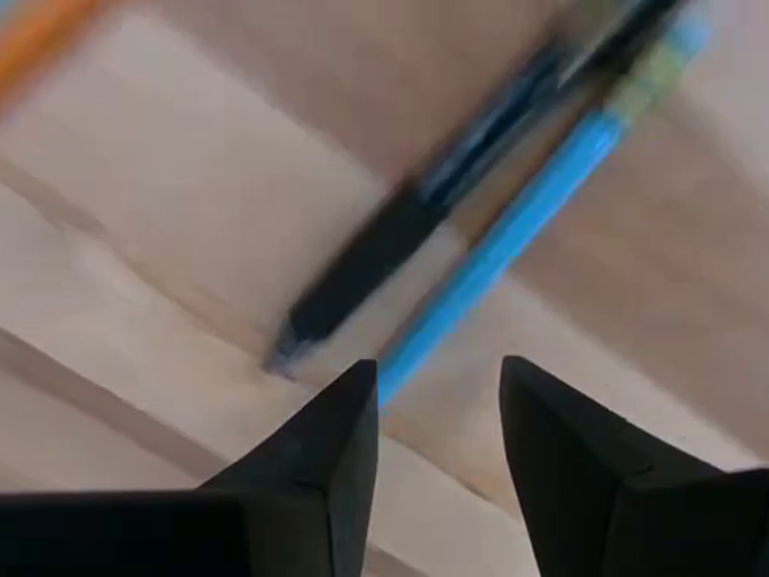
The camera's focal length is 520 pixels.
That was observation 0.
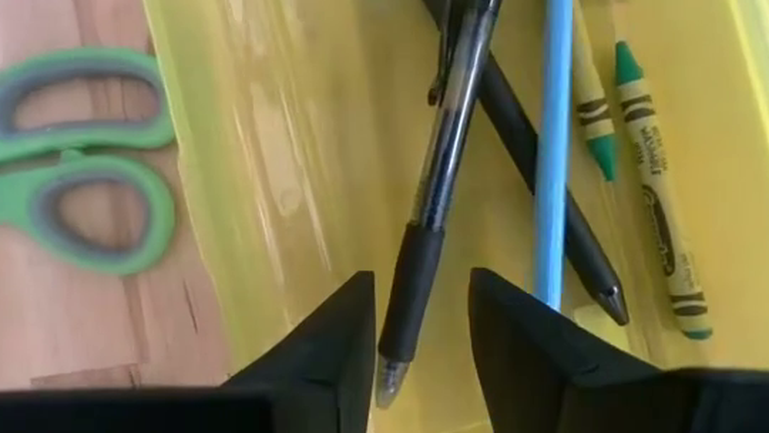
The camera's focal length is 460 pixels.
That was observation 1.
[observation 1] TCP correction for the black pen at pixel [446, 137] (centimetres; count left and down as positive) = (-1, -3)
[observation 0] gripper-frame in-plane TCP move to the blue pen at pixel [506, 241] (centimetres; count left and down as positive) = (-1, -3)
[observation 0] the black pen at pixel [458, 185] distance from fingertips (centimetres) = 4
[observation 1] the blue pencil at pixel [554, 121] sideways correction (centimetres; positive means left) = -4
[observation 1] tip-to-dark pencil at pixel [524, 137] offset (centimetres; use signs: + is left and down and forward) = (-3, -3, +4)
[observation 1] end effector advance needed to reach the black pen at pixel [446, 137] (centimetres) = 3
